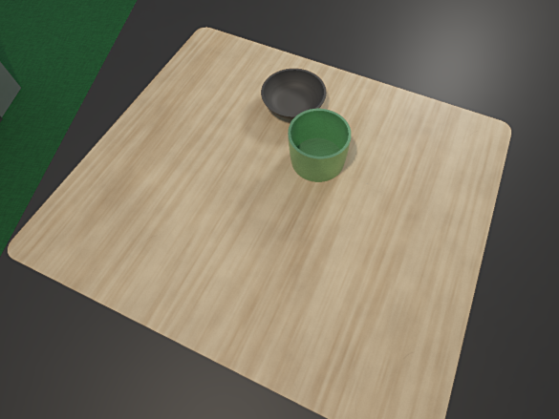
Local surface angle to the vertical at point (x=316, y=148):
90°
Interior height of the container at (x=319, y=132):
4.6 cm
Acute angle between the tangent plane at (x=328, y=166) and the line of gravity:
2°
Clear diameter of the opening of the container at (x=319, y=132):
6.1 cm
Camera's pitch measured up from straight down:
28°
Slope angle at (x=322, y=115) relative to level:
88°
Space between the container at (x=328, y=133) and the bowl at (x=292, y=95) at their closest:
1.7 cm
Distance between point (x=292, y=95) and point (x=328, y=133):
8.0 cm
